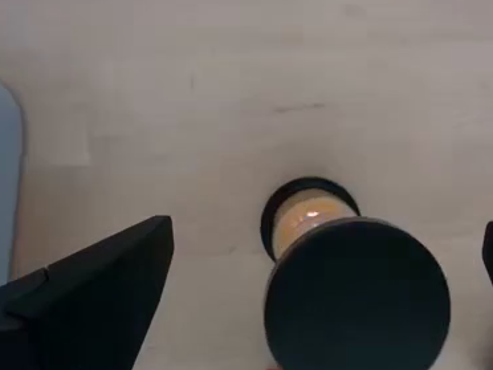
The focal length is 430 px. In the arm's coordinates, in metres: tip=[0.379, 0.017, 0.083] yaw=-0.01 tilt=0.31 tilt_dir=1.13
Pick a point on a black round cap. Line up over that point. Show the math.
Black round cap: at (357, 299)
Going straight down, the gripper lands at: (325, 237)
Offset right in the picture ≈ 0.007 m
Offset up in the picture ≈ -0.015 m
Picture right, in the arm's axes = (cos(yaw), sin(yaw)) = (cos(-0.01), sin(-0.01)) = (1.000, -0.010)
Picture up, in the arm's axes = (-sin(yaw), cos(yaw)) = (0.010, 1.000)
Move = offset right * picture right + offset up * picture up = 0.007 * (1.000, -0.010) + (-0.015) * (0.010, 1.000) = (0.007, -0.015) m
New position = tip + move = (0.379, 0.017) + (0.007, -0.015) = (0.386, 0.002) m
Length of the move = sqrt(0.007^2 + (-0.015)^2) = 0.017 m
Lined up to begin with (within 0.02 m)? 0.017 < 0.02, so yes
